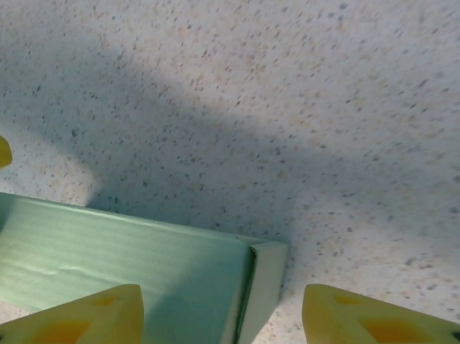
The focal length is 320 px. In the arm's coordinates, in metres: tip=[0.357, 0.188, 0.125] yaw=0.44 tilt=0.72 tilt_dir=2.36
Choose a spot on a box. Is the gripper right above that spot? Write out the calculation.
Box: at (210, 283)
Where the gripper would land: (226, 297)
Offset right in the picture ≈ -0.006 m
Offset up in the picture ≈ 0.004 m
Picture right, in the arm's axes = (cos(yaw), sin(yaw)) = (cos(0.44), sin(0.44)) = (0.905, 0.426)
Picture up, in the arm's axes = (-sin(yaw), cos(yaw)) = (-0.426, 0.905)
Move = offset right × picture right + offset up × picture up = -0.006 × (0.905, 0.426) + 0.004 × (-0.426, 0.905) = (-0.007, 0.001) m
Goal = tip + move = (0.357, 0.188) + (-0.007, 0.001) = (0.350, 0.189) m
Length of the move = √((-0.007)² + 0.001²) = 0.007 m
Lined up (within 0.02 m)? 0.007 < 0.02, so yes
